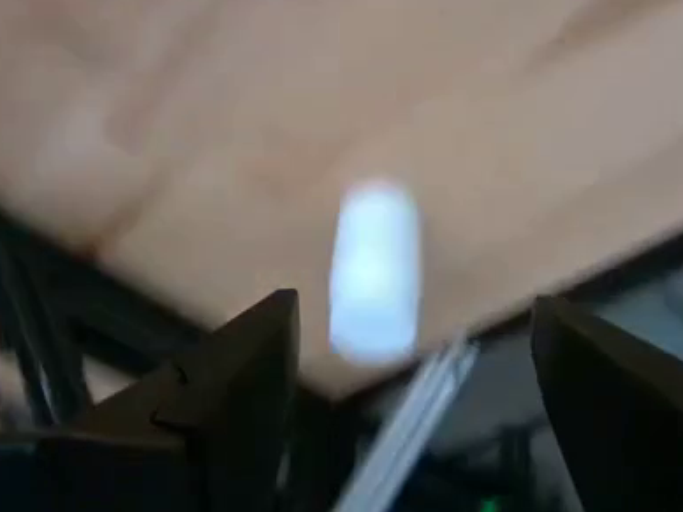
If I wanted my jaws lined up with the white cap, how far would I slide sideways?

Roughly 0.008 metres left for the white cap.

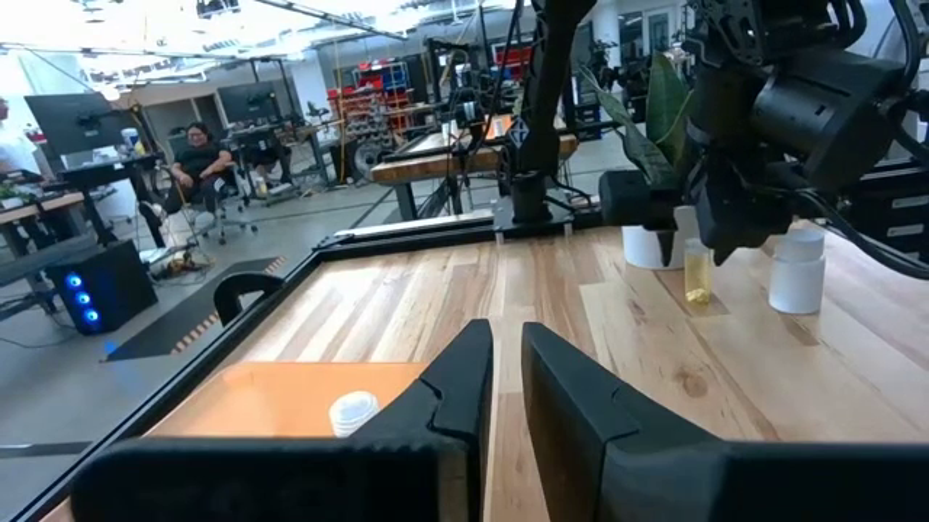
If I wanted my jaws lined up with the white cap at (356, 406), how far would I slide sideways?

Roughly 0.086 metres left for the white cap at (356, 406).

